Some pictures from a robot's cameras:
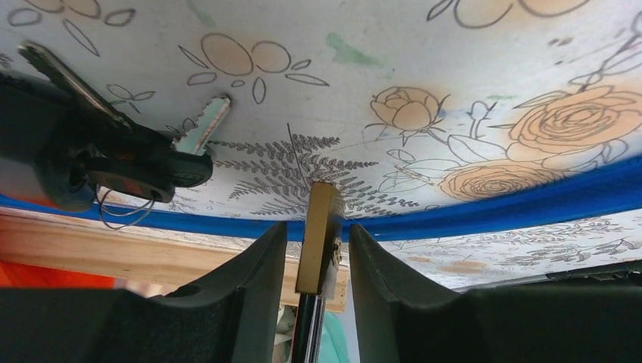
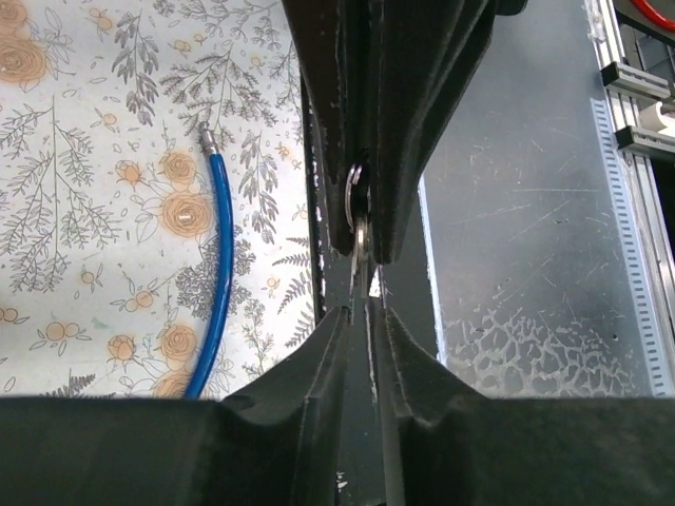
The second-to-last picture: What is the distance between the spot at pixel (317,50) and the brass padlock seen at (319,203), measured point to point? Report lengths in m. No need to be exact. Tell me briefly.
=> Roughly 0.08 m.
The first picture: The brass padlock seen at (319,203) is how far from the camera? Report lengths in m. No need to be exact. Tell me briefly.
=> Depth: 0.13 m.
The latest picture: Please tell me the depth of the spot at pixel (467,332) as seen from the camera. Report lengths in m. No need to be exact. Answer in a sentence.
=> It's 0.47 m away.
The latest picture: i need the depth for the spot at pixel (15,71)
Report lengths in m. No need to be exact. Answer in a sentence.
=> I'd say 0.36 m.
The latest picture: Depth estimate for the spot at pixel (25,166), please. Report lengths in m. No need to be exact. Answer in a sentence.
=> The spot at pixel (25,166) sits about 0.35 m away.
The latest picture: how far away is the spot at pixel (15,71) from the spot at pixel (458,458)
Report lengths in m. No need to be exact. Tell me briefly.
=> Roughly 0.44 m.
